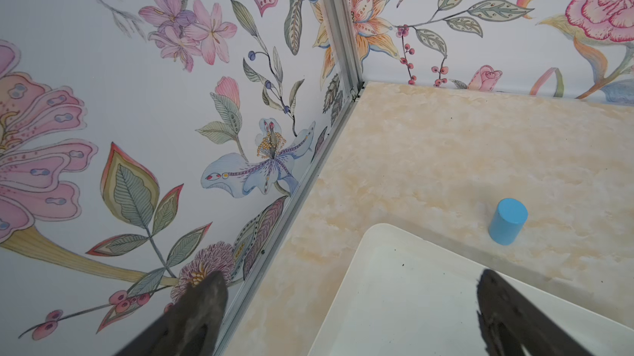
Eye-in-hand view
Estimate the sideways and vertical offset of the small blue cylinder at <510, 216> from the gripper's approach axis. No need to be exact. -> right: 0.17 meters / down: 0.11 meters
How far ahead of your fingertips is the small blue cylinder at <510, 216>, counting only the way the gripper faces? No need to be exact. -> 0.15 meters
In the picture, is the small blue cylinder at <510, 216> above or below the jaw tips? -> above
